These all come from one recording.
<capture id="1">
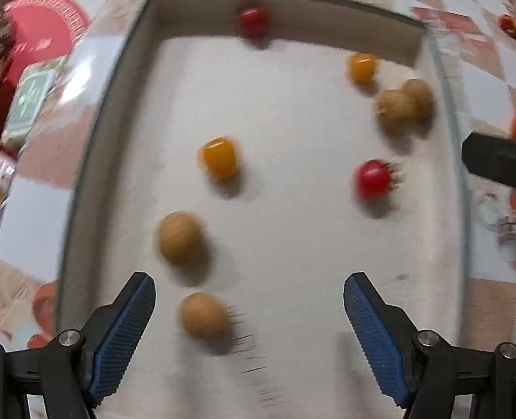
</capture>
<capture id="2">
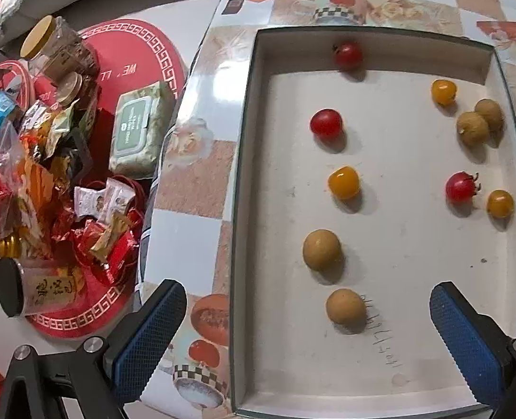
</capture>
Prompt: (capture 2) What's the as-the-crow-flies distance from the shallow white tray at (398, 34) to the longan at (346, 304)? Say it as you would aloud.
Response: Twenty-one centimetres

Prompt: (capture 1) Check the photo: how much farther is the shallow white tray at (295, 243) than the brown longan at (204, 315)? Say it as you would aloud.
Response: Three centimetres

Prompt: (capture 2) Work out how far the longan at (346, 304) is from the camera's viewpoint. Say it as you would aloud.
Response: Seventeen centimetres

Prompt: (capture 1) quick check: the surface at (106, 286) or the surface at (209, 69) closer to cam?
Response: The surface at (106, 286)

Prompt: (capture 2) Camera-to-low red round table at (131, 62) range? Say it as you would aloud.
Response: Fifty-four centimetres

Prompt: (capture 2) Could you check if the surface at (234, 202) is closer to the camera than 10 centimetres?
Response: No

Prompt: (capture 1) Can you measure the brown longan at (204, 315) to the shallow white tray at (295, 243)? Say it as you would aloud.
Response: Six centimetres

